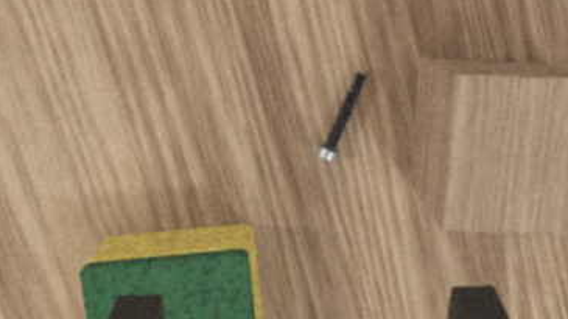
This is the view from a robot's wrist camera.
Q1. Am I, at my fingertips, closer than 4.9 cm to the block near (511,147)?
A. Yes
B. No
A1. B

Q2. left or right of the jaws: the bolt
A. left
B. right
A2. B

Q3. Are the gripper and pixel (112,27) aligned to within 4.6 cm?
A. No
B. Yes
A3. A

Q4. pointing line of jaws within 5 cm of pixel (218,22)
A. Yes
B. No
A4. A

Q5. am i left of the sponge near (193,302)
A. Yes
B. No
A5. B

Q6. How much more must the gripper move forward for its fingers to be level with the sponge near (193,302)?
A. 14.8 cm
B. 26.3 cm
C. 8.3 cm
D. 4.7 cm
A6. C

